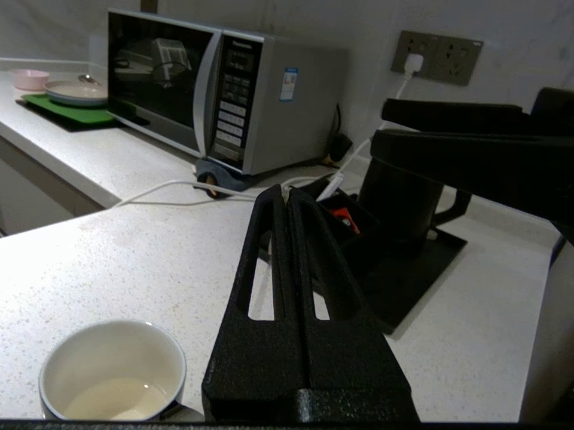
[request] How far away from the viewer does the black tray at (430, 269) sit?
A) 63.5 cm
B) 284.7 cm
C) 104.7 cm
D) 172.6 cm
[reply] A
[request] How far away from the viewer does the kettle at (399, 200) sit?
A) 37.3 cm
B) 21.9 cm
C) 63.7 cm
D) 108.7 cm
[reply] C
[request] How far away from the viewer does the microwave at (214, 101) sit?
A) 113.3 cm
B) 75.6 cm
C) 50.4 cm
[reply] B
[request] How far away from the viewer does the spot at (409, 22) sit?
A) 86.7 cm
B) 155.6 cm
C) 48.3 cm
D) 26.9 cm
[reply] A
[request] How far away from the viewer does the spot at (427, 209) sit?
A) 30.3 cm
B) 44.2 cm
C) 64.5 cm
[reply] C
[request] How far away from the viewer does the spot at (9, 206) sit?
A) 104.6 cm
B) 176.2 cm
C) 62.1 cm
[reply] A
